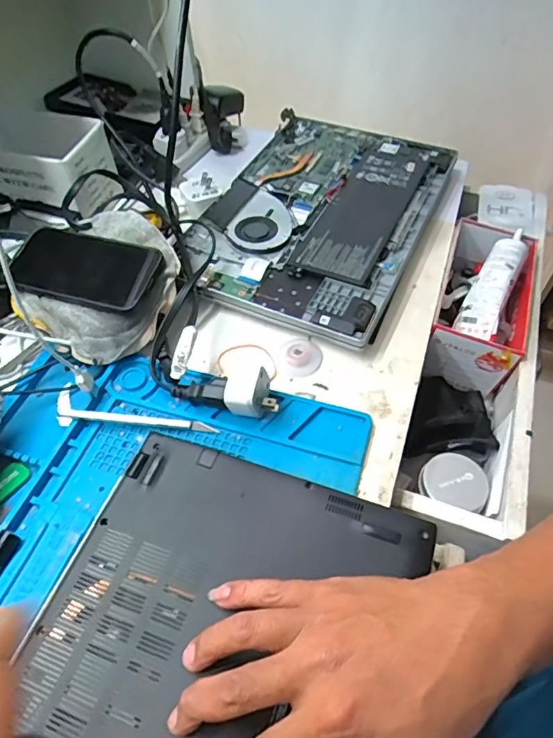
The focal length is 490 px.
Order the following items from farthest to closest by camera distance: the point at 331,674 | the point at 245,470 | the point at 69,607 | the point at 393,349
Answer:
the point at 393,349
the point at 245,470
the point at 69,607
the point at 331,674

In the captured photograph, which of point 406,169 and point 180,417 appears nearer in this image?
point 180,417

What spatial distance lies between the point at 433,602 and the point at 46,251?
0.46 metres

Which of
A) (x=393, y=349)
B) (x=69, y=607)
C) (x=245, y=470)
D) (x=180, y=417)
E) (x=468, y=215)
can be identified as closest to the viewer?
(x=69, y=607)

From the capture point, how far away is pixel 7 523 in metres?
0.38

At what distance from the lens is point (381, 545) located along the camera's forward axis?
1.107 feet

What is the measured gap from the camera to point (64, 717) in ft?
0.94

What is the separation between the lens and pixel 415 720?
234 millimetres

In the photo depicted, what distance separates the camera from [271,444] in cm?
41.1

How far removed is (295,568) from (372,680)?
0.10 m

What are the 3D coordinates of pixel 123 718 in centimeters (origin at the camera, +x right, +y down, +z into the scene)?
(-9.0, 20.4, 28.5)

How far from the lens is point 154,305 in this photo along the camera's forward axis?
47.0 centimetres

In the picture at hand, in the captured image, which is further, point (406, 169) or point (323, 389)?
point (406, 169)

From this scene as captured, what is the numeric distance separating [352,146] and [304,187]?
12.3 cm

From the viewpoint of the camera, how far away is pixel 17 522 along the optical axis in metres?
0.38

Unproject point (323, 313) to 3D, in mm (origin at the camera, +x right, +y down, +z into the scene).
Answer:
(45, -54, 473)

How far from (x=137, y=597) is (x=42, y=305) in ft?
0.93

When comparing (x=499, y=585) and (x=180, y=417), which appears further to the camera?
(x=180, y=417)

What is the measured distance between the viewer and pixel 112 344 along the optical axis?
453mm

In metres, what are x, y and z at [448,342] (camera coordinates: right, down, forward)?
(0.176, -0.027, 0.500)

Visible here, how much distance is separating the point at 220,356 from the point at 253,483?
0.15 meters

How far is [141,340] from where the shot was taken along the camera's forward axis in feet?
1.52

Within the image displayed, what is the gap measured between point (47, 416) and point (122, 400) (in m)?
0.07
